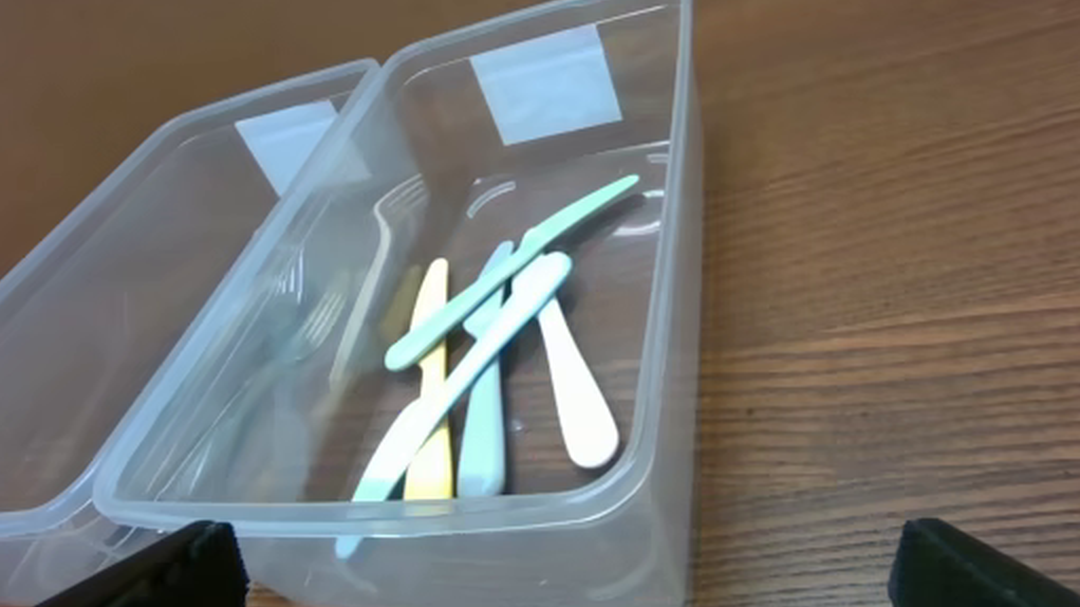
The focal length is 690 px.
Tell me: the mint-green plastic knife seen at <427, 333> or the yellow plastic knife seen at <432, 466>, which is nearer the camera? The yellow plastic knife
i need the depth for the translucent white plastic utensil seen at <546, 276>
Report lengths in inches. 14 inches
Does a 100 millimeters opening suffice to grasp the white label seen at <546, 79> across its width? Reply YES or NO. YES
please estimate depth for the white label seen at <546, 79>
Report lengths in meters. 0.42 meters
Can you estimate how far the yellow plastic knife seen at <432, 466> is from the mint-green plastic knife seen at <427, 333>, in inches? 3 inches
